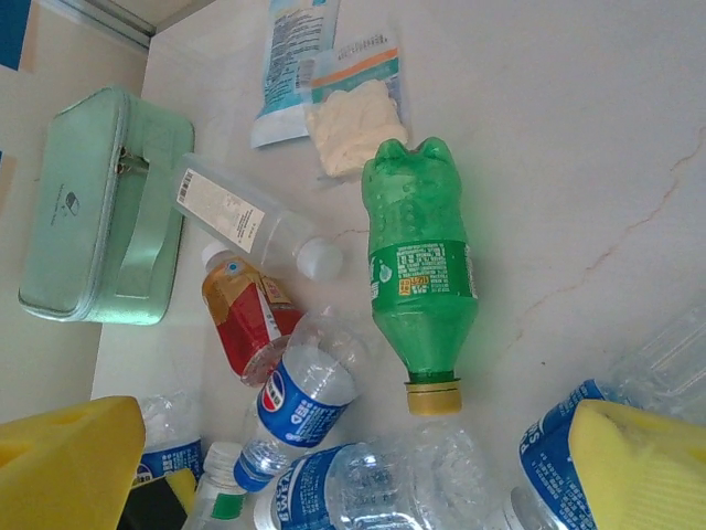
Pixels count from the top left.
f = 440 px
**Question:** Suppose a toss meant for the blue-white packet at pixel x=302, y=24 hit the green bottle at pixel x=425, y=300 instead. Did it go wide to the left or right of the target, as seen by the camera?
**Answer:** right

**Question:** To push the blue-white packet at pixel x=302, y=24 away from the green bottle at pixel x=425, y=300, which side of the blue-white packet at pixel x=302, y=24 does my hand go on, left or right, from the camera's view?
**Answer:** right

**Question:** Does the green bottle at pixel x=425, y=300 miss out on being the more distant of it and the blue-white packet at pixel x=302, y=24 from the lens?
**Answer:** yes

